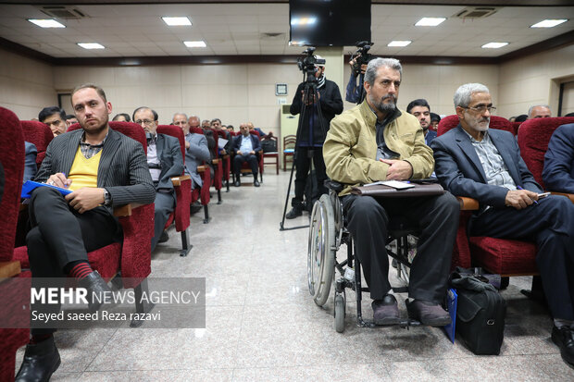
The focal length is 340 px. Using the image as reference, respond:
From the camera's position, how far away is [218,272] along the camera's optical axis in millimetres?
2277

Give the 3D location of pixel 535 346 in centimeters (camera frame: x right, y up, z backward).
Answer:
(105, -65, -143)

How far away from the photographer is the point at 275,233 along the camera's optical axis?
10.4 ft

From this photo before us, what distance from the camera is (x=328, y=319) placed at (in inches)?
65.7

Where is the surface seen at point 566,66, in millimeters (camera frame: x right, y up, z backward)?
(6500, 2910, -7914)

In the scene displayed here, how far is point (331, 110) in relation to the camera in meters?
3.36

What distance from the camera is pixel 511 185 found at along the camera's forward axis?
1.75 m

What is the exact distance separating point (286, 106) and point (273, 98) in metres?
0.59

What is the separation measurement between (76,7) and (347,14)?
15.1ft

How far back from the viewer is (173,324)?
1.64 m

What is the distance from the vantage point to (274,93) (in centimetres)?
941

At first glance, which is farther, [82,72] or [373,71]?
[82,72]

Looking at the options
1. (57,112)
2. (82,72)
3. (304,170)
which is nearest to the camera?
(57,112)

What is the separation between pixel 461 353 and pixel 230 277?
4.45 ft

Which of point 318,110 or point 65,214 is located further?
point 318,110

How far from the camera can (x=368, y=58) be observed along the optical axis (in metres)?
2.40

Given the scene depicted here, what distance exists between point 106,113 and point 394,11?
19.7ft

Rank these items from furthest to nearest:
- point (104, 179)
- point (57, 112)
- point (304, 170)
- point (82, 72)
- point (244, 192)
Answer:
1. point (82, 72)
2. point (244, 192)
3. point (304, 170)
4. point (57, 112)
5. point (104, 179)

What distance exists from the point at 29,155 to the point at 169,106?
8083 millimetres

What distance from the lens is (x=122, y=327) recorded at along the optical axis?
1.62 m

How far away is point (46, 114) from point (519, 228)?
3.30 metres

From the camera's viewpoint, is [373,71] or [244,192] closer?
[373,71]

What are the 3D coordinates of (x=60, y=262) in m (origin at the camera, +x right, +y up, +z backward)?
(-0.85, -0.27, -1.27)
